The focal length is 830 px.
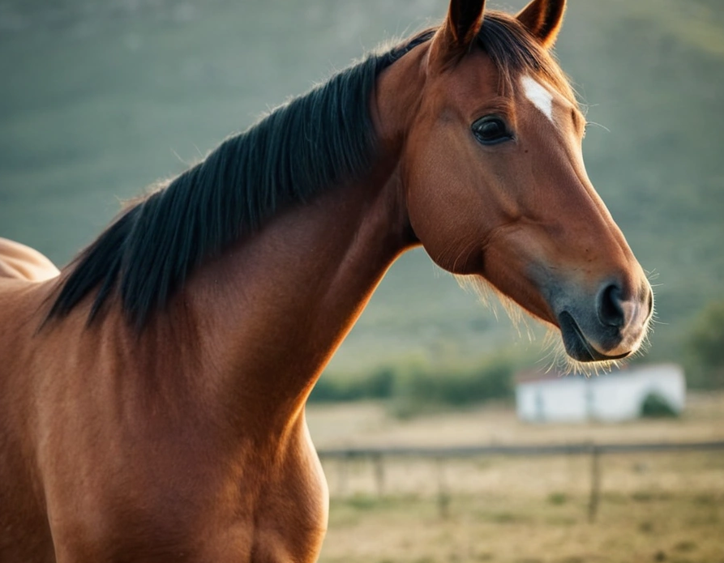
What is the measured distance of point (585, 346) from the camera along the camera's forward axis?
248 centimetres

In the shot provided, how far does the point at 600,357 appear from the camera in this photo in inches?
96.2

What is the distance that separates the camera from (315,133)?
9.68ft

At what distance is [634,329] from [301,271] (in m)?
1.14

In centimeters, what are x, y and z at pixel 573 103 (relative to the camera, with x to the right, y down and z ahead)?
(72, -61, 285)

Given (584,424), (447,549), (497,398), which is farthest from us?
(497,398)

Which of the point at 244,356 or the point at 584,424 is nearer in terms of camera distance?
the point at 244,356

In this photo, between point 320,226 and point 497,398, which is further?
point 497,398

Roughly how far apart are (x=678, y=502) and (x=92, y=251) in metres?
15.5

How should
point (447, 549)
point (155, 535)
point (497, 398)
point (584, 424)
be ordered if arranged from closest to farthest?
point (155, 535) → point (447, 549) → point (584, 424) → point (497, 398)

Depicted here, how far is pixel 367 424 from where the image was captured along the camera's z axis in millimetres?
46452

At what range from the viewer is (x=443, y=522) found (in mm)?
15587

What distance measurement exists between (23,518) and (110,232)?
1.13m

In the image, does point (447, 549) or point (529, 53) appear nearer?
point (529, 53)

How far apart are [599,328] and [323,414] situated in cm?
5154

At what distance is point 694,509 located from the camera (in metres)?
15.3

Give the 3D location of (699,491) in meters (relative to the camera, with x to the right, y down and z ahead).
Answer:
(7.04, 4.38, 17.28)

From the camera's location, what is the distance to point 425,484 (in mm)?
21789

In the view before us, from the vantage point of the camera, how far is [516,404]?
54.9 m

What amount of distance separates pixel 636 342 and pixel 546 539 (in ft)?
39.1

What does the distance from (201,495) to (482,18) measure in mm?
1853

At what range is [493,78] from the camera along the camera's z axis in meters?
2.72

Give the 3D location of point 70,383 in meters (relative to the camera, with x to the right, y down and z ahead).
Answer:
(-1.05, 0.37, 2.99)
